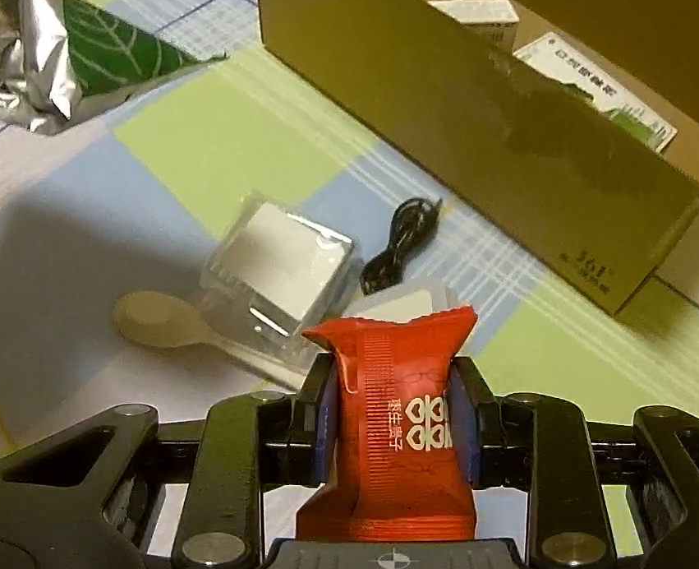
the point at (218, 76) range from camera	44.2cm
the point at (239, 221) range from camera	33.5cm
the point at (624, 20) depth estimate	42.2cm
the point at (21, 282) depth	34.8cm
